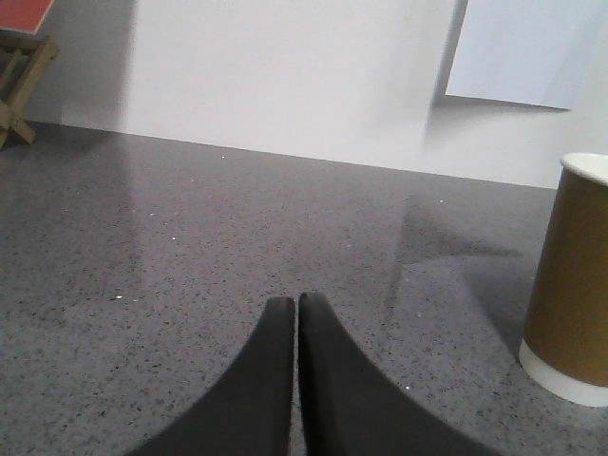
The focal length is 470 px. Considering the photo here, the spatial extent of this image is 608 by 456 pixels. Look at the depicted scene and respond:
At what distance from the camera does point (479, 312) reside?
0.36 m

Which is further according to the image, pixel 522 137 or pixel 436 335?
pixel 522 137

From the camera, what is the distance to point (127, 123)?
694 mm

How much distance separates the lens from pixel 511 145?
2.199 feet

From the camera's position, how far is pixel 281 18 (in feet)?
2.06

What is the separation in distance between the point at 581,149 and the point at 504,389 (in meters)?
0.52

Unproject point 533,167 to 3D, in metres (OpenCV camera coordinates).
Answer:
(0.353, -0.058, 0.681)

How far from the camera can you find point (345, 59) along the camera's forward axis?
2.105ft

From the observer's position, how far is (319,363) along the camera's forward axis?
84 millimetres

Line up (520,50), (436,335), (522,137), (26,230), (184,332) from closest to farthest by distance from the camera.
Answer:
1. (184,332)
2. (436,335)
3. (26,230)
4. (520,50)
5. (522,137)

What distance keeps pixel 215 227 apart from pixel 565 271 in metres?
0.28

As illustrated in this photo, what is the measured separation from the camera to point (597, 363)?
0.26 metres

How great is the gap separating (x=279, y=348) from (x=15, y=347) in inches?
9.25

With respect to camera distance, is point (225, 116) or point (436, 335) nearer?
point (436, 335)

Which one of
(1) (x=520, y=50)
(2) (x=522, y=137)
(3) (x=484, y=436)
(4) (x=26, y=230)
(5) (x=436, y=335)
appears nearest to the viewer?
(3) (x=484, y=436)

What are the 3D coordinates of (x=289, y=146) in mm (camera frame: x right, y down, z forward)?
(0, -90, 692)

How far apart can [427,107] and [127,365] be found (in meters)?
0.54

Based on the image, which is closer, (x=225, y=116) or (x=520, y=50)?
(x=520, y=50)

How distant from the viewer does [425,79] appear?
64.3cm

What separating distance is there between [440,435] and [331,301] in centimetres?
28.5

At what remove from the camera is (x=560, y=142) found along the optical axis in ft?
2.18

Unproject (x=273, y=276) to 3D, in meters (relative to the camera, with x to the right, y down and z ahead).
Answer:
(-0.013, 0.054, 0.366)

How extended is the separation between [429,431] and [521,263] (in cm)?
43.0
